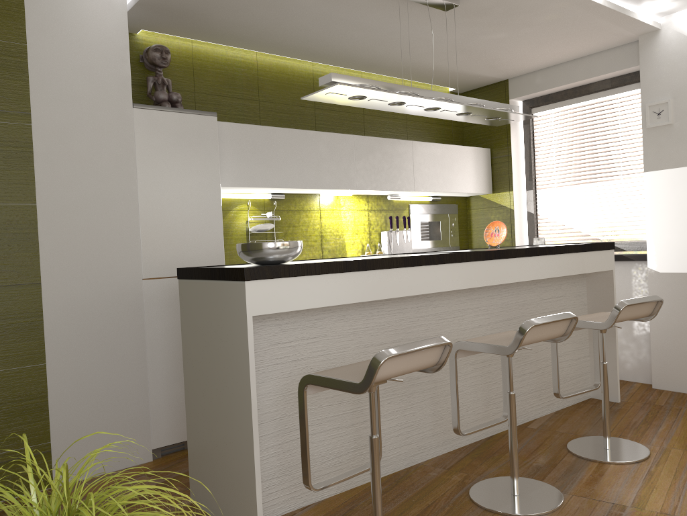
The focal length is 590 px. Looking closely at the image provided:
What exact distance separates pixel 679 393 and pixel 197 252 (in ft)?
11.8

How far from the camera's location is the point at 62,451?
3180mm

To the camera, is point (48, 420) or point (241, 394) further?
point (48, 420)

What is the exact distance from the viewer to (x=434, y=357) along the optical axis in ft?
7.15

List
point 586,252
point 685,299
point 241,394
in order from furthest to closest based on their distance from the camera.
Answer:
point 685,299 → point 586,252 → point 241,394

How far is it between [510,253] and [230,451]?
1.90m

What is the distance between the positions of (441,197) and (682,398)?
8.68 feet

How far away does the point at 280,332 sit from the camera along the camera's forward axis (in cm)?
270

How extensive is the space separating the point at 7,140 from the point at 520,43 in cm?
355

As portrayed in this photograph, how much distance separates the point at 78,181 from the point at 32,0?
3.14 feet

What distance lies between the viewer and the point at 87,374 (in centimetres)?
326

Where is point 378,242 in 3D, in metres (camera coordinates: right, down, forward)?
(0.31, -0.14, 5.24)

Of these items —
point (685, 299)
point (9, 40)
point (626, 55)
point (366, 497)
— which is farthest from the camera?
point (626, 55)

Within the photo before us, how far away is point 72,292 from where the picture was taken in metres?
3.22

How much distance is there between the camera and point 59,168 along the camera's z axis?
3.19 meters

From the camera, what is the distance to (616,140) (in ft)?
16.3

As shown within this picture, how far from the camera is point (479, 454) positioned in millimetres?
3324

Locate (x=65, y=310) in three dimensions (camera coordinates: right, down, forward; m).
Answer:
(-1.49, 0.28, 3.20)

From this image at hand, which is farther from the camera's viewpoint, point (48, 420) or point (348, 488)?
point (48, 420)

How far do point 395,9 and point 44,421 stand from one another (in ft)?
10.3

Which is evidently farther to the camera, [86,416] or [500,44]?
[500,44]

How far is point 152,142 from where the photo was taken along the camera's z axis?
351cm

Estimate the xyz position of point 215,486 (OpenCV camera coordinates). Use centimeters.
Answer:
(-58, 102, 267)
